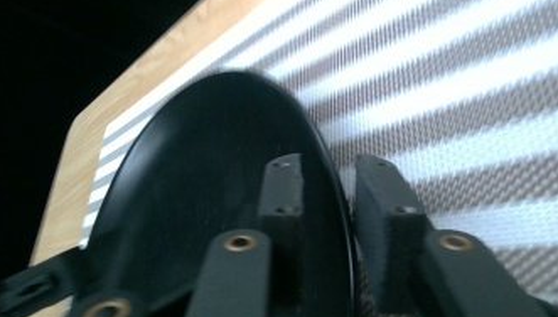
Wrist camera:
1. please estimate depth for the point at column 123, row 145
~32.9 cm
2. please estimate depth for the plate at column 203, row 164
~19.6 cm
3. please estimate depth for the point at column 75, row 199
~39.8 cm
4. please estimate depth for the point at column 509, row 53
~10.3 cm
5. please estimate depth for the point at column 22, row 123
~106.0 cm
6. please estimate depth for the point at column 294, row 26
~18.8 cm
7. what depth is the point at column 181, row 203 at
~20.4 cm
